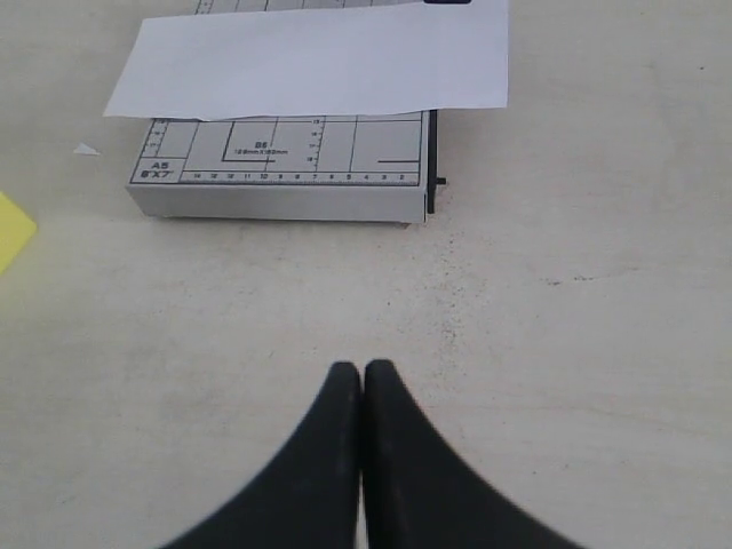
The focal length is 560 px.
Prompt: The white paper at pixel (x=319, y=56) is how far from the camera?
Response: 37.8 cm

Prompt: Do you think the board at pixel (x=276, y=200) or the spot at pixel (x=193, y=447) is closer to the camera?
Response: The spot at pixel (x=193, y=447)

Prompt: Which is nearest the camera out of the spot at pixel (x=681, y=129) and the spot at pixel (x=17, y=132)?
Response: The spot at pixel (x=681, y=129)

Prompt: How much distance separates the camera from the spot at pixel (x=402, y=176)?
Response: 31.6 cm

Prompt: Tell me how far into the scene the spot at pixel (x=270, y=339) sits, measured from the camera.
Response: 31.4 cm

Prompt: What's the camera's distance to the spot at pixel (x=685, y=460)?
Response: 25.9 cm

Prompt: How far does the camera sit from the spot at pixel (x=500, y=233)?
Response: 33.4 cm

